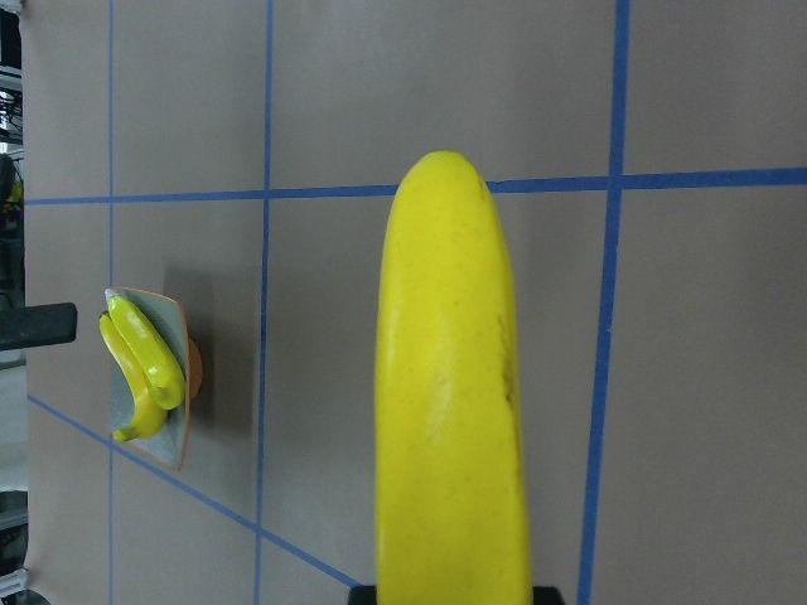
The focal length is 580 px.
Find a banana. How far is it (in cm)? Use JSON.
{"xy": [452, 522], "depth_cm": 12.3}
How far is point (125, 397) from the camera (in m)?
0.790
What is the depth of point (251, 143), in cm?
68.4
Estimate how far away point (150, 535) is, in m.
0.887
